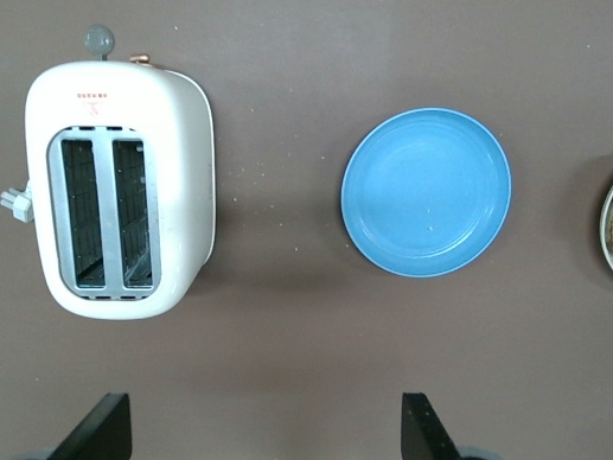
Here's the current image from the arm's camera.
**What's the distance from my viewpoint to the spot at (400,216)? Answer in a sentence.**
The distance from the camera to the spot at (400,216) is 55.7 centimetres.

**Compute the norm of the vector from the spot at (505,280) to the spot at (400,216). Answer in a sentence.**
Between the spot at (505,280) and the spot at (400,216), the distance is 16.6 centimetres.

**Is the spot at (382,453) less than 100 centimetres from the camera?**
Yes.

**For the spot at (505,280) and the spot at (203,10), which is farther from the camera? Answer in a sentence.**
As for the spot at (505,280) and the spot at (203,10), the farther away is the spot at (505,280).

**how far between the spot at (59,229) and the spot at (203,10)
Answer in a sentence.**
The distance of the spot at (59,229) from the spot at (203,10) is about 27.9 centimetres.

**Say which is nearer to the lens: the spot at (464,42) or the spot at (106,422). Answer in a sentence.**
Of the spot at (464,42) and the spot at (106,422), the camera is closer to the spot at (106,422).

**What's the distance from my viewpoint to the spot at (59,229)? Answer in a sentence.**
The spot at (59,229) appears at a camera distance of 38.6 centimetres.

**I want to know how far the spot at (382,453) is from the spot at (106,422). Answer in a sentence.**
Measured in 3D, the distance from the spot at (382,453) to the spot at (106,422) is 60.2 centimetres.

